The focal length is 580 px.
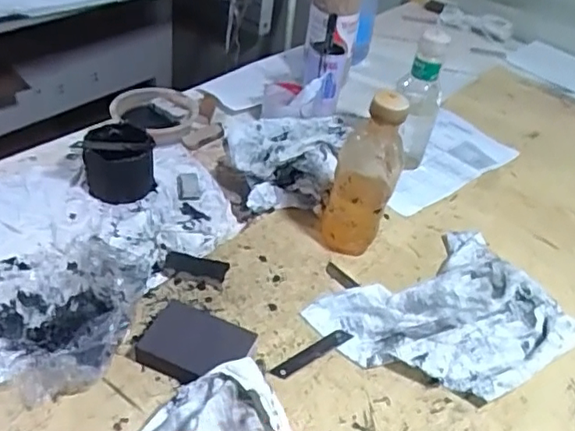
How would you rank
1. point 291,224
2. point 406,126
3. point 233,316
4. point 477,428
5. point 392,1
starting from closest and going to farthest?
point 477,428, point 233,316, point 291,224, point 406,126, point 392,1

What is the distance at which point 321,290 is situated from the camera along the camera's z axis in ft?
2.230

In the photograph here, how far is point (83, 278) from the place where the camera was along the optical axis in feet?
2.064

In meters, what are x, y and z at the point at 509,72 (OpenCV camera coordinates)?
(0.463, -0.298, 1.207)

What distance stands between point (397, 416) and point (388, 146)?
0.276 meters

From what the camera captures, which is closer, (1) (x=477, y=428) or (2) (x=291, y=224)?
(1) (x=477, y=428)

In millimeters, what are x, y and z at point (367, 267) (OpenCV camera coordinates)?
(99, 64, 715)

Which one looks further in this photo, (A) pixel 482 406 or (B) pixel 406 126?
(B) pixel 406 126

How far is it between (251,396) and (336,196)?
0.259 m

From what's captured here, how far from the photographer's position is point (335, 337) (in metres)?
0.619

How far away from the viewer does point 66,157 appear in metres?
0.813

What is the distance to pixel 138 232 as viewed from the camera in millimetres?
716

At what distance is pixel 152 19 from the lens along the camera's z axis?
1879 mm

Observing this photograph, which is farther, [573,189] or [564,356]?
[573,189]

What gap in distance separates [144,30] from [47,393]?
5.369 ft

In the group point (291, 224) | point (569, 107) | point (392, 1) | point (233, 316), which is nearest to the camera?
point (233, 316)

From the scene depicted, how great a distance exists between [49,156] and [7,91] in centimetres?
102.0

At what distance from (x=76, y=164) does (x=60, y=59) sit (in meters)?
1.031

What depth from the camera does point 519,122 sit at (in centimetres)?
102.9

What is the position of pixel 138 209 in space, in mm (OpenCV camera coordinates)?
(-191, -8, 745)

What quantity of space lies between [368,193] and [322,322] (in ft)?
0.495

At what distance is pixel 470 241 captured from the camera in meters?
0.726

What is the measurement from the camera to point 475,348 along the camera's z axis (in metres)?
0.609
